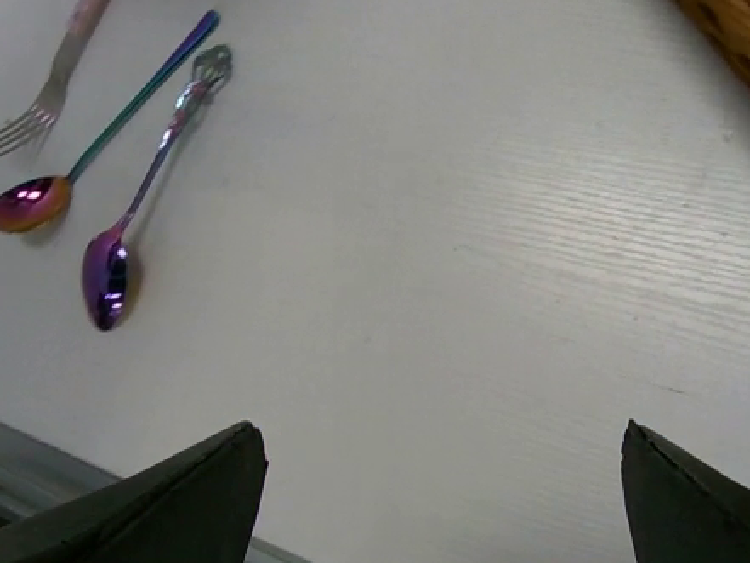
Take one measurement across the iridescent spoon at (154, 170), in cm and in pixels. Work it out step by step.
Physical size ≈ 18.8 cm
Opposite edges: (90, 313), (208, 51)
Size in pixels = √((208 - 90)² + (313 - 51)²) = 287 px
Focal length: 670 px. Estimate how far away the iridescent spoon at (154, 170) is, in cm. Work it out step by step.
Distance = focal length · physical size / size in pixels = 670 · 18.8 / 287 = 43.9 cm
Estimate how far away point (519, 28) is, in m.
0.365
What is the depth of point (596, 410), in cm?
34.3
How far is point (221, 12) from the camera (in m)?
0.426
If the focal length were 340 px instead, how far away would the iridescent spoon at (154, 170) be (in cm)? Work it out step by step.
Distance = focal length · physical size / size in pixels = 340 · 18.8 / 287 = 22.3 cm
